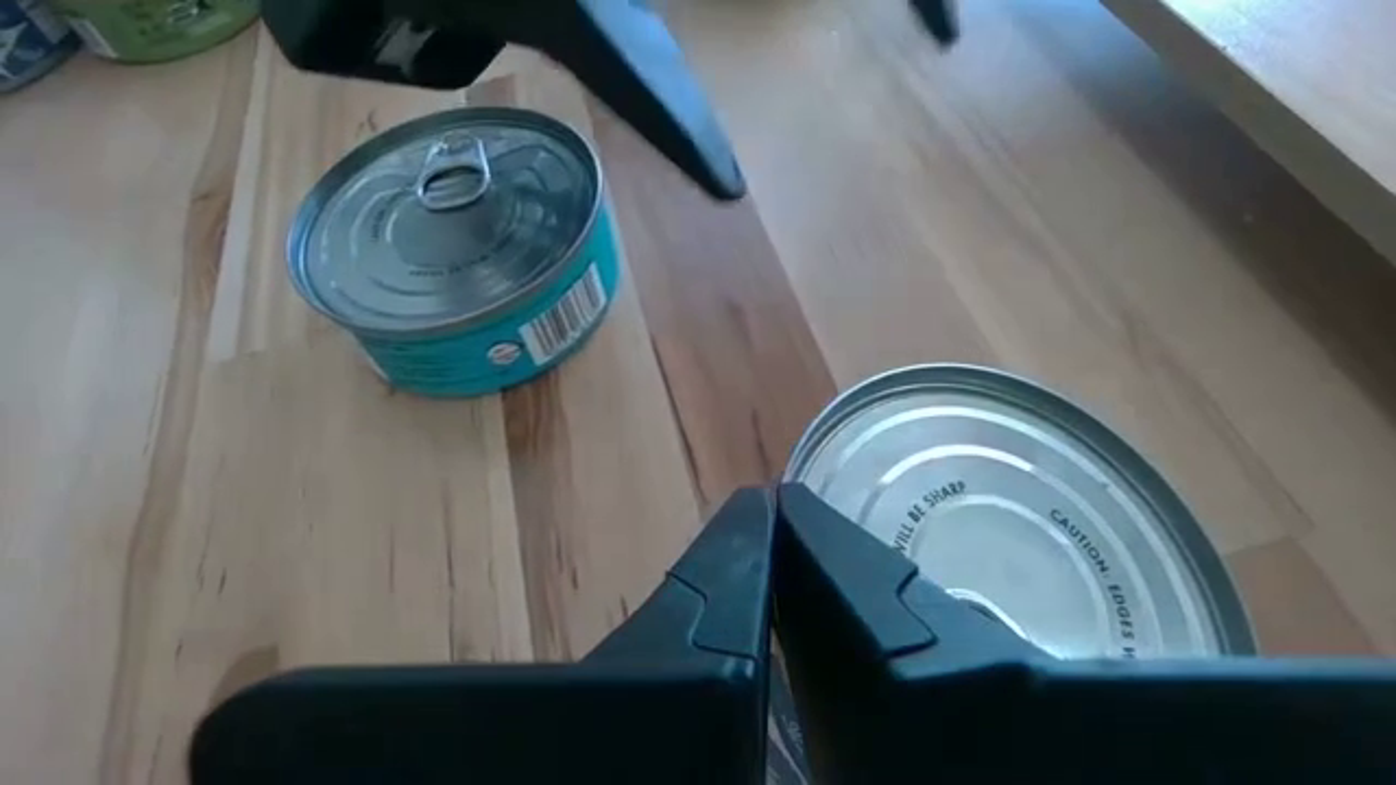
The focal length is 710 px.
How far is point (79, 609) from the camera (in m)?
0.172
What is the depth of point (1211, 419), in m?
0.176
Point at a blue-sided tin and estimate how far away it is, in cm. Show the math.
Position in the image: (452, 243)
Opposite edges: (297, 286), (610, 223)
Apparent span = sqrt((610 - 297)^2 + (286 - 223)^2) = 319 px
Real span: about 8.0 cm
Distance = focal length * real span / apparent span = 710 * 8.0 / 319 = 17.8 cm
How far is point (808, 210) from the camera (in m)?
0.227
